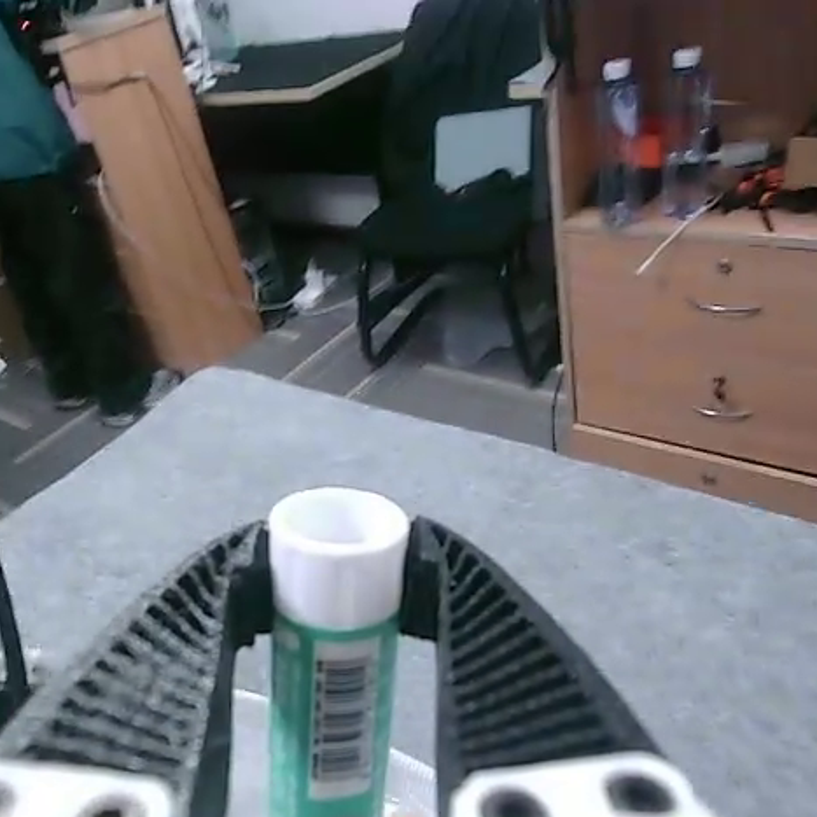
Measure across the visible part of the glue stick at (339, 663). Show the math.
Actual size ~ 1.9 cm
Edges: (272, 663), (394, 663)
Apparent size = 394 - 272 = 122 px
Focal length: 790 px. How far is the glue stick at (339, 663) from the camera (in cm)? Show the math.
Depth = focal length * actual size / apparent size = 790 * 1.9 / 122 = 12.3 cm
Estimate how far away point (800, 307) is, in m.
1.15
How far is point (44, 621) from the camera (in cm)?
57.9
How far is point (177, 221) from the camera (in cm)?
209.0
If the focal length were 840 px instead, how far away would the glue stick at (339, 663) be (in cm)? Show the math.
Depth = focal length * actual size / apparent size = 840 * 1.9 / 122 = 13.1 cm
